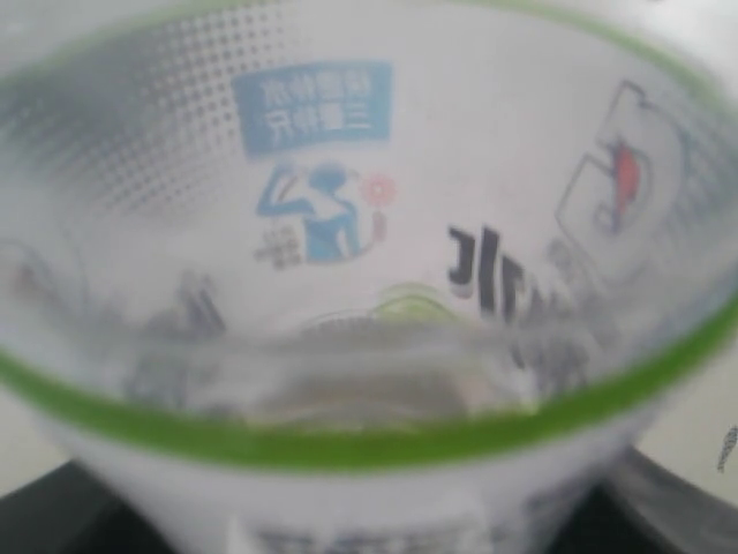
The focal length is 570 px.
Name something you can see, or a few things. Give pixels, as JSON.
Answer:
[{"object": "label", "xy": [346, 207]}]

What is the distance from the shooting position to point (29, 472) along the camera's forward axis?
21.9 centimetres

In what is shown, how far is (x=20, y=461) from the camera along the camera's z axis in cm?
22.3
